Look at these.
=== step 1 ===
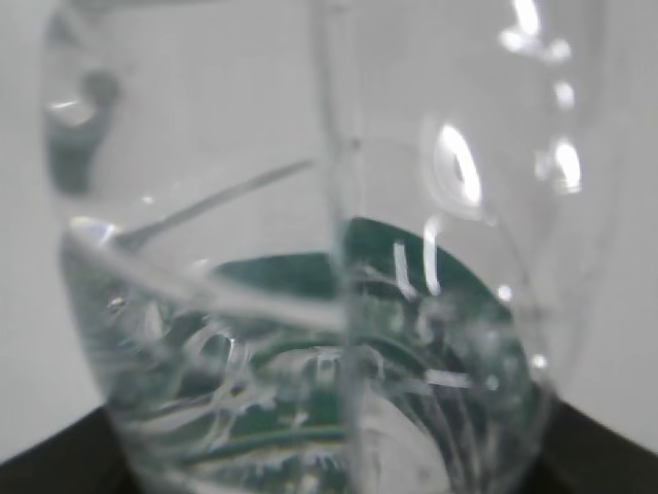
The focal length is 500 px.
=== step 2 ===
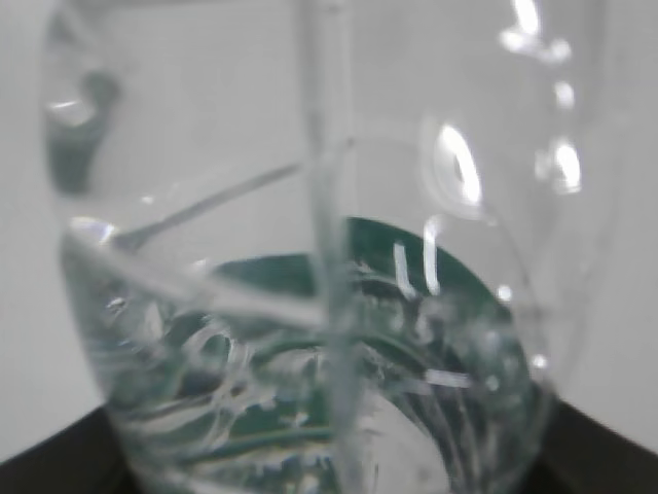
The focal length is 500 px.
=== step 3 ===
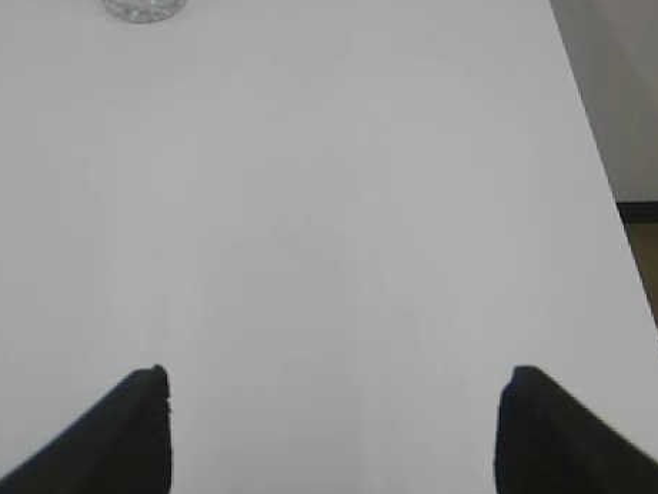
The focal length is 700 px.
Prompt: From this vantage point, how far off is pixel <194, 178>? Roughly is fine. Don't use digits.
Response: three hundred ninety-nine millimetres

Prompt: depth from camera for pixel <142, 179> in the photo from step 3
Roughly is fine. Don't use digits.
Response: three hundred ninety-seven millimetres

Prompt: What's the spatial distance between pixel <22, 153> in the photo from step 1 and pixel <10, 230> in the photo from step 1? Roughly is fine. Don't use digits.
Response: forty-nine millimetres

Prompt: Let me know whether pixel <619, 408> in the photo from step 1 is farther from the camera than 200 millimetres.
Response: yes

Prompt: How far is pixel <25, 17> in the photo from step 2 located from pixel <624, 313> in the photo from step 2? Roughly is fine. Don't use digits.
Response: three hundred ninety-eight millimetres

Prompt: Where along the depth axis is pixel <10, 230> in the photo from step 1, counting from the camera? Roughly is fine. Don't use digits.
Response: two hundred seventy-seven millimetres

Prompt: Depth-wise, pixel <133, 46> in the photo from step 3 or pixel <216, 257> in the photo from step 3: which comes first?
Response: pixel <216, 257> in the photo from step 3

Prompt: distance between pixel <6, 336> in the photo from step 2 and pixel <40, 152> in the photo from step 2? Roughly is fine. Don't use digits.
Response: one hundred fourteen millimetres

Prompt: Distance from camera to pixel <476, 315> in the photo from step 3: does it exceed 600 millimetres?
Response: no

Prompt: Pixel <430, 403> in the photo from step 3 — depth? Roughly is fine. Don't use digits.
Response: three hundred thirty-four millimetres

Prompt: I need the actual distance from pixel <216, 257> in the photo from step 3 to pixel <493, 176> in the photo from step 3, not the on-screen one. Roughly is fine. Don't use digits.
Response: one hundred sixty-eight millimetres

